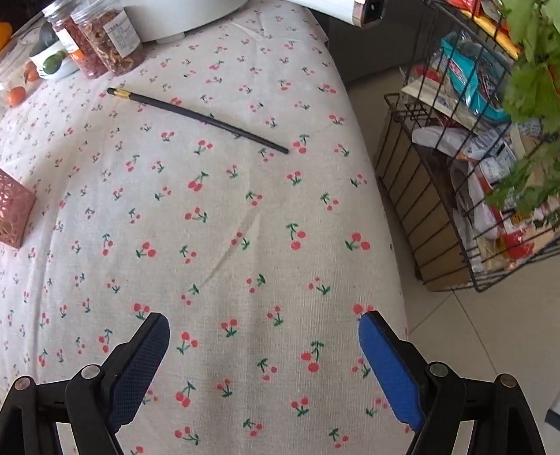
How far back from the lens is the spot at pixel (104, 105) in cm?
about 25.1 cm
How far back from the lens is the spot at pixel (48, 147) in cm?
about 23.9 cm
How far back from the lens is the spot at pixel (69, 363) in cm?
about 15.0 cm
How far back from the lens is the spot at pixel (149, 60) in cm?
about 27.6 cm
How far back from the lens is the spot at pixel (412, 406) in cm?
about 6.0 cm
